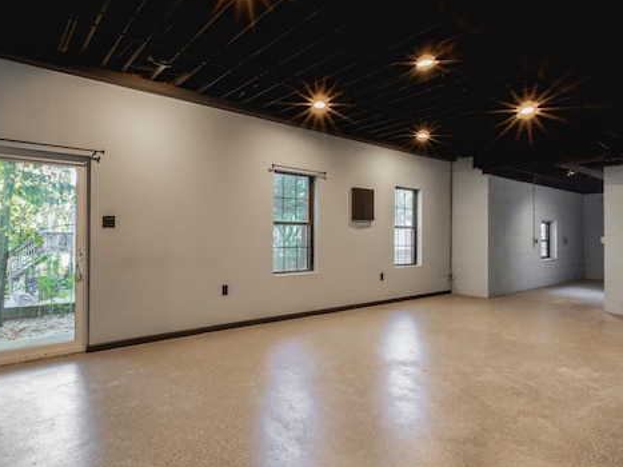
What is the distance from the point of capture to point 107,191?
12.6ft

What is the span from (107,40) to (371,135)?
4.20 meters

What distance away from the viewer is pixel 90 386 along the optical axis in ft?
9.59

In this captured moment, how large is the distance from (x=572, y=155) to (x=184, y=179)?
5719 mm

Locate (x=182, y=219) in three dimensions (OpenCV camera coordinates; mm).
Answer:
(-1518, -163, 4391)

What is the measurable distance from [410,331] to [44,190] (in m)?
4.41

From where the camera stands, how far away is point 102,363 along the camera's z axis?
3430 millimetres

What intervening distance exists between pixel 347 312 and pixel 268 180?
7.83 feet

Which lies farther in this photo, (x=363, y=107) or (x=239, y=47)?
(x=363, y=107)

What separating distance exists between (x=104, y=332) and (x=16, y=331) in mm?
767

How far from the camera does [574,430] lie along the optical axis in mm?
2532

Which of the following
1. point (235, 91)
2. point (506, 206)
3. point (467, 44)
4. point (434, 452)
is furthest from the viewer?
point (506, 206)

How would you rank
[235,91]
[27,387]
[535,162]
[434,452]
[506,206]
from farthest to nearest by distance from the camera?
1. [506,206]
2. [535,162]
3. [235,91]
4. [27,387]
5. [434,452]

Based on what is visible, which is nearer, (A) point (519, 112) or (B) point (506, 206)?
(A) point (519, 112)

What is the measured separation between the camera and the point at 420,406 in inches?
110

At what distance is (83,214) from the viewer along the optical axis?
3743mm

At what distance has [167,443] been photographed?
216 centimetres

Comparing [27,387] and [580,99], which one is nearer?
[27,387]

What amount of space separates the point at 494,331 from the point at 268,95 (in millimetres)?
4063

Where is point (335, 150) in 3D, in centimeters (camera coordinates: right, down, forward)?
(35, -131, 611)

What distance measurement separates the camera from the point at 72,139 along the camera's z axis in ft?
11.9

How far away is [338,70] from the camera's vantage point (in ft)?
12.8

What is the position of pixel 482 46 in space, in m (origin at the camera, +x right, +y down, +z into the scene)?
(1.44, -1.60, 3.42)
